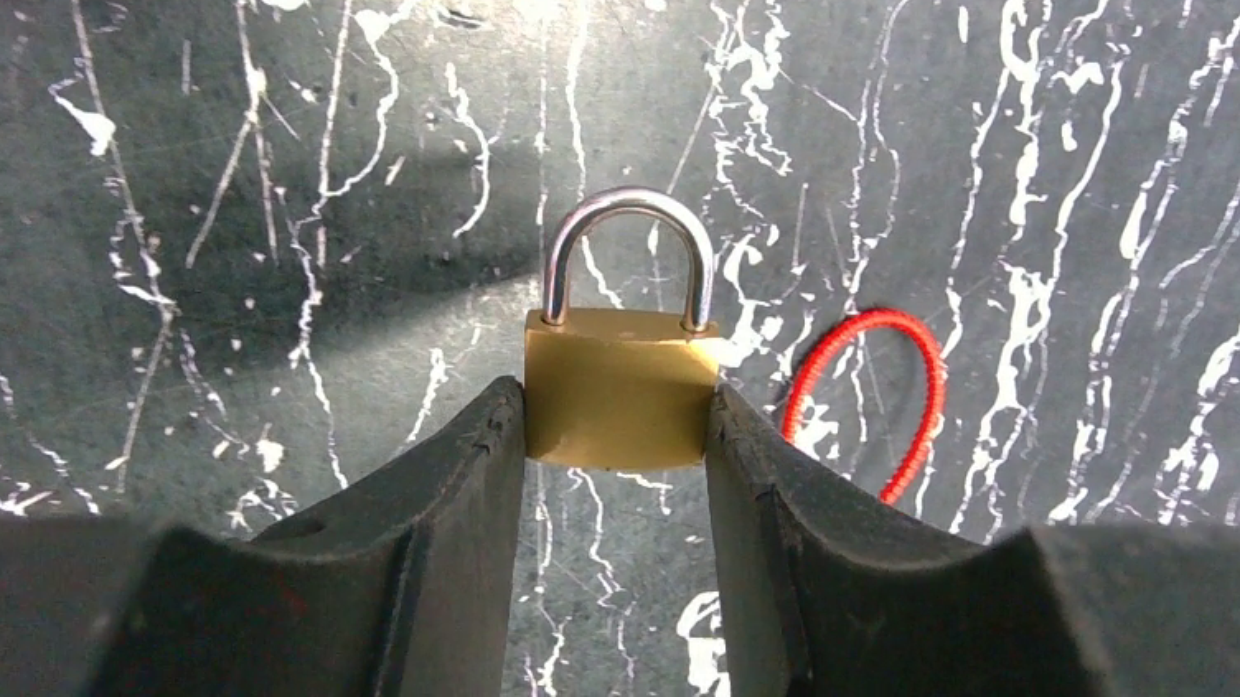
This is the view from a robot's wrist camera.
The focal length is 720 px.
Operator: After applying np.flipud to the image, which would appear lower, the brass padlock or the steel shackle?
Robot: the steel shackle
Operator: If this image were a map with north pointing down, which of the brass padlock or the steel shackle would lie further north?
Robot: the brass padlock
